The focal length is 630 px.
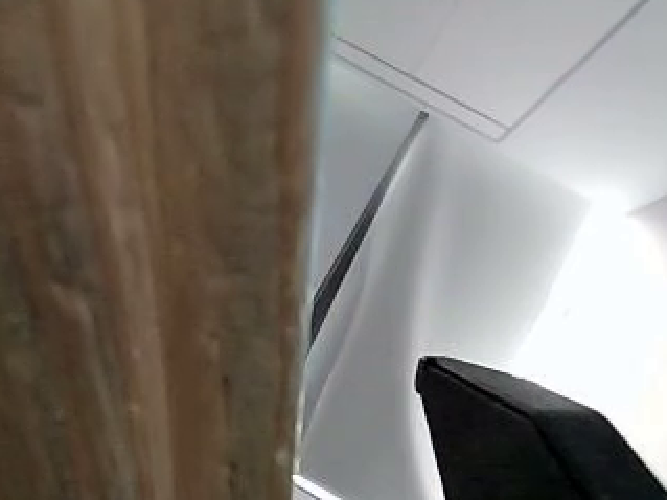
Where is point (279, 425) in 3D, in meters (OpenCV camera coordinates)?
(-0.005, 0.018, 0.062)

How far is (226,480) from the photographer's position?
0.063m

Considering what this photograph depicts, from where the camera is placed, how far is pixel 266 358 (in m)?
0.060

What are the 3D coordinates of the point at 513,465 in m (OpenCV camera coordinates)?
(0.020, 0.025, 0.074)

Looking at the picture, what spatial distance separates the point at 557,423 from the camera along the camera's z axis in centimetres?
7.2

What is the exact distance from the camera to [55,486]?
0.060 m

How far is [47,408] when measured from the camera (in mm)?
56

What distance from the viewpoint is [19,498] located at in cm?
5.9

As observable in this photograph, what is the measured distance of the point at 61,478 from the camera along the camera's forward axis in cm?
5.9

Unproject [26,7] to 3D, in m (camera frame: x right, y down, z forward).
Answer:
(-0.021, -0.017, 0.043)

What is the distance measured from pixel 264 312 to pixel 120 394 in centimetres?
1.6

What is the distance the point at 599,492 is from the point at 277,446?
0.031 metres

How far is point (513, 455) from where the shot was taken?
7.5 cm

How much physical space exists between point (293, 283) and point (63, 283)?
0.021m

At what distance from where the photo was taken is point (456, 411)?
0.296 feet
